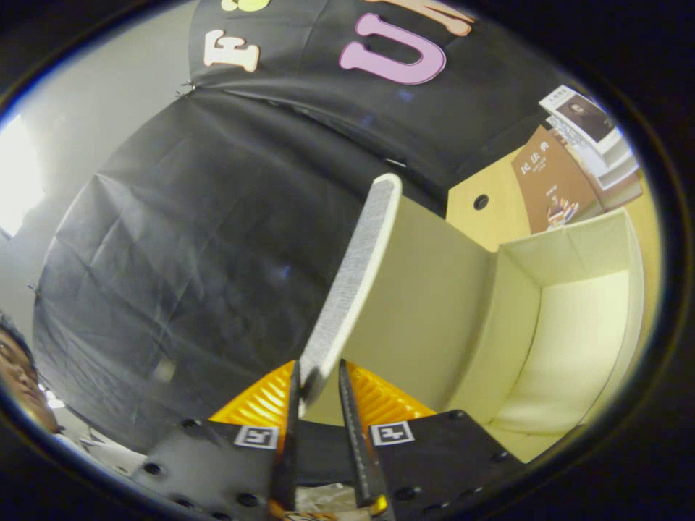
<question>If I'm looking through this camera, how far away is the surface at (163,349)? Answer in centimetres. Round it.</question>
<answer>52 cm.</answer>
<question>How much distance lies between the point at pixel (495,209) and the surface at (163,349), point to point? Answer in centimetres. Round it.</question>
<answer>105 cm.</answer>
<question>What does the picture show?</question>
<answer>A gripper with yellow-orange fingers is at the edge of the raised lid of a cream storage box, with books on a wooden surface and a black cloth backdrop with colorful letters behind.</answer>
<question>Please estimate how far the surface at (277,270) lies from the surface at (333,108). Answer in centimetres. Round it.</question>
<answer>72 cm.</answer>
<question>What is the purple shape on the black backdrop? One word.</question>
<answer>Letter</answer>
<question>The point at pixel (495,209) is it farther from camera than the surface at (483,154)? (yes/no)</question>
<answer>No.</answer>
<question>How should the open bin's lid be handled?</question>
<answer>Grip its edge and swing gently</answer>
